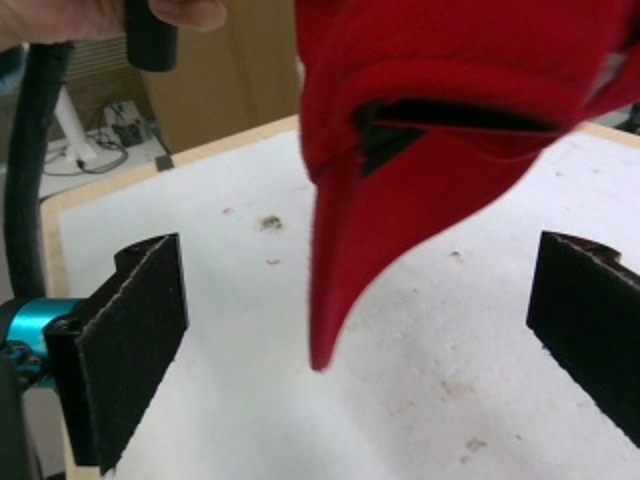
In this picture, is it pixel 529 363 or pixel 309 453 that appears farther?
pixel 529 363

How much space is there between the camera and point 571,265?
0.089 m

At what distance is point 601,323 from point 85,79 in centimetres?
242.0

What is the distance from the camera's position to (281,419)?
23.1 centimetres

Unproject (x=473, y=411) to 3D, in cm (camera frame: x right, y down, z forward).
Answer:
(7.8, 8.8, 22.4)

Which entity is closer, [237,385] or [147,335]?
[147,335]

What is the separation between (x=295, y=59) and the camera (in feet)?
6.435

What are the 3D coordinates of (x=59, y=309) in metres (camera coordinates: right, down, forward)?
(-0.044, 0.012, 0.073)

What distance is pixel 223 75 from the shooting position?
1820mm

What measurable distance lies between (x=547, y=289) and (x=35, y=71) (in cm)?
22.5

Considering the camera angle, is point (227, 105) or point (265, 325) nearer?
point (265, 325)

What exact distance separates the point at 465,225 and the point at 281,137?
27.9cm

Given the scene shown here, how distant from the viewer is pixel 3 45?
19.3 centimetres

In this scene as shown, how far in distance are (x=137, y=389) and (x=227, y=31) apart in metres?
1.921

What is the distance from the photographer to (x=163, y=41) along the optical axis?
21.6 centimetres

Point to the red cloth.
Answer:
[409, 151]

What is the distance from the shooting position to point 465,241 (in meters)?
0.336

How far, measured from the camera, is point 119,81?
2101mm
